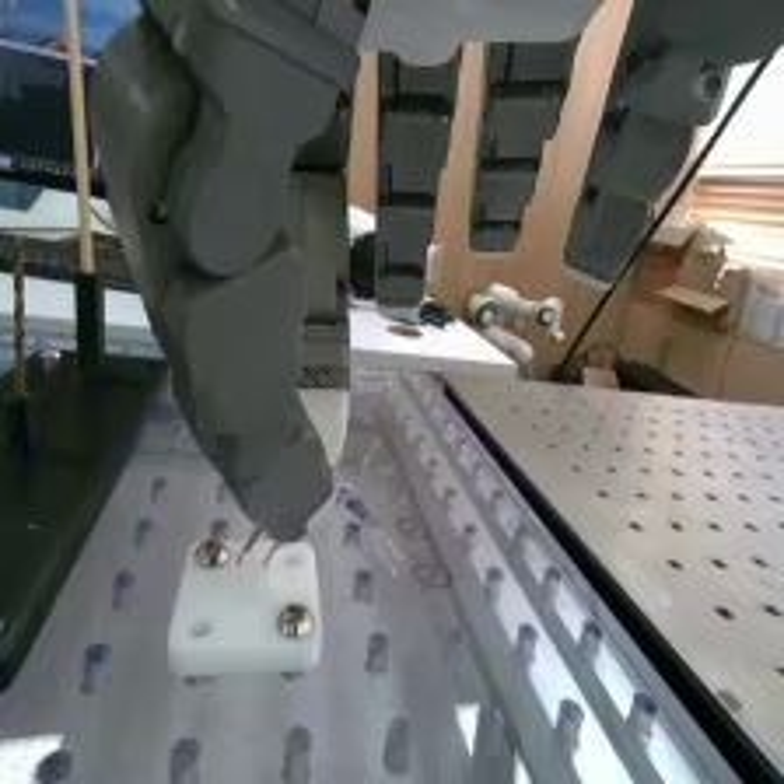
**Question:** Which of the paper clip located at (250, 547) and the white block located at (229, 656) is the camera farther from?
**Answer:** paper clip

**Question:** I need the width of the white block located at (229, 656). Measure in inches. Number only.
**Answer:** 1.5

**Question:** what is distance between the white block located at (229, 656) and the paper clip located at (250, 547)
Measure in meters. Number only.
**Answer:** 0.033

